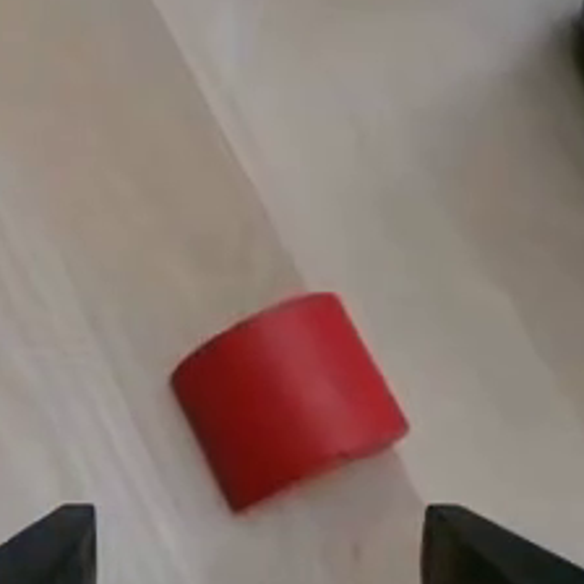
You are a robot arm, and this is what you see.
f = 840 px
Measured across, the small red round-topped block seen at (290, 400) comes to 3.5 centimetres.
